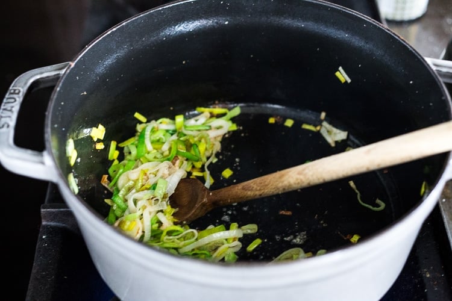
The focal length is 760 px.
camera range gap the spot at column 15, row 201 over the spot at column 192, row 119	4 in
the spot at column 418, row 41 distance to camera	22 in
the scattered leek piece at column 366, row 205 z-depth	19 in
